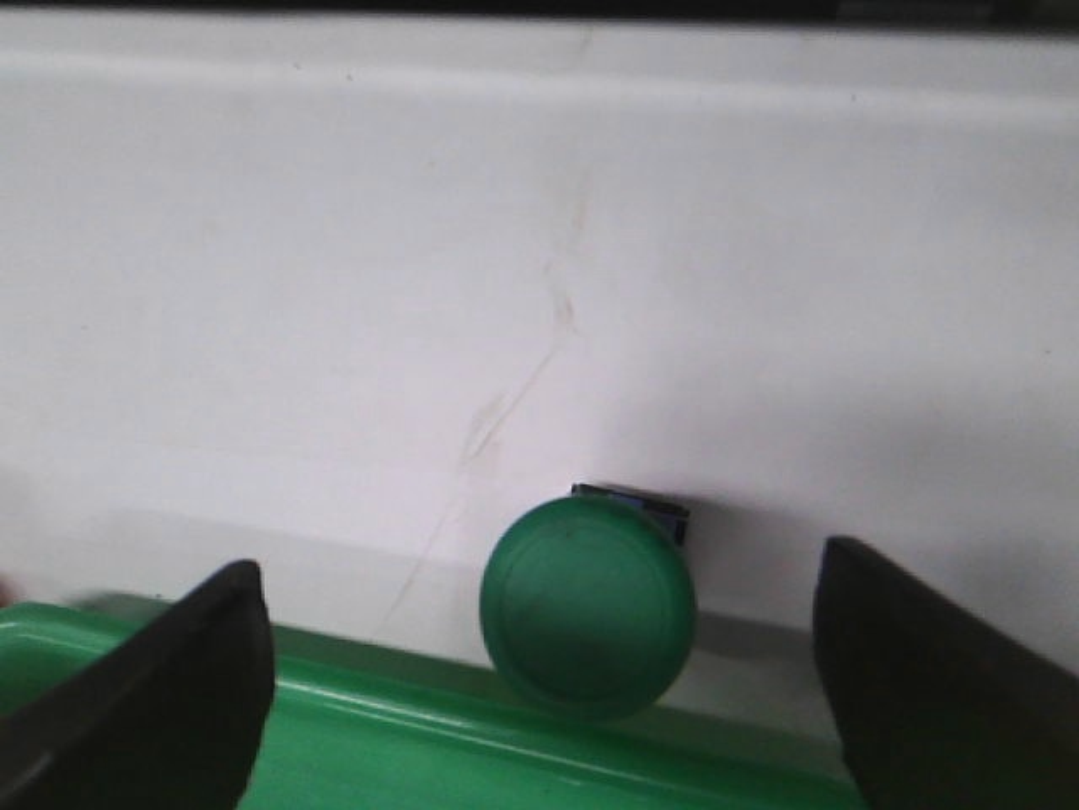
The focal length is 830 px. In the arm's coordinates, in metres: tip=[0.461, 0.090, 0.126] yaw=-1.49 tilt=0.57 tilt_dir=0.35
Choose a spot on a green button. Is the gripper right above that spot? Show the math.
Green button: pixel (585, 594)
Where the gripper would land: (586, 598)
Gap right in the image ≈ 0.000 m
Gap up in the image ≈ 0.000 m
Image right, in the arm's axes = (cos(yaw), sin(yaw)) = (cos(-1.49), sin(-1.49)) = (0.081, -0.997)
Image up, in the arm's axes = (-sin(yaw), cos(yaw)) = (0.997, 0.081)
Move = gap right * image right + gap up * image up = 0.000 * (0.081, -0.997) + 0.000 * (0.997, 0.081) = (0.000, 0.000) m
Target = tip + move = (0.461, 0.090) + (0.000, 0.000) = (0.461, 0.090) m
Distance to move = sqrt(0.000^2 + 0.000^2) = 0.000 m
Lined up (within 0.02 m)? 0.000 < 0.02, so yes
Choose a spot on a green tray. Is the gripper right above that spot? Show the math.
Green tray: pixel (373, 726)
Where the gripper would land: (586, 598)
Gap right in the image ≈ -0.059 m
Gap up in the image ≈ -0.032 m
Image right, in the arm's axes = (cos(yaw), sin(yaw)) = (cos(-1.49), sin(-1.49)) = (0.081, -0.997)
Image up, in the arm's axes = (-sin(yaw), cos(yaw)) = (0.997, 0.081)
Move = gap right * image right + gap up * image up = -0.059 * (0.081, -0.997) + (-0.032) * (0.997, 0.081) = (-0.037, 0.056) m
Target = tip + move = (0.461, 0.090) + (-0.037, 0.056) = (0.424, 0.146) m
Distance to move = sqrt((-0.037)^2 + 0.056^2) = 0.067 m
Lined up (within 0.02 m)? 0.067 >= 0.02, so no
